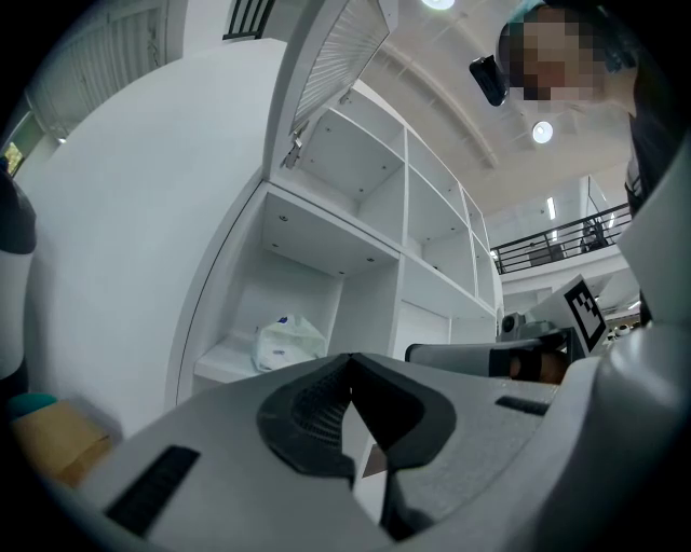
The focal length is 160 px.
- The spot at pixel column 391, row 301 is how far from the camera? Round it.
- 11 inches
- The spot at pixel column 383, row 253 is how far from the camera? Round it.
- 12 inches
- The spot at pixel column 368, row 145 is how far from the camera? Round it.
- 15 inches
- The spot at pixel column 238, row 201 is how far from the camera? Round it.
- 7 inches
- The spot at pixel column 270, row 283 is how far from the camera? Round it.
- 16 inches
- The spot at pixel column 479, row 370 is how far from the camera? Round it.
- 3 inches
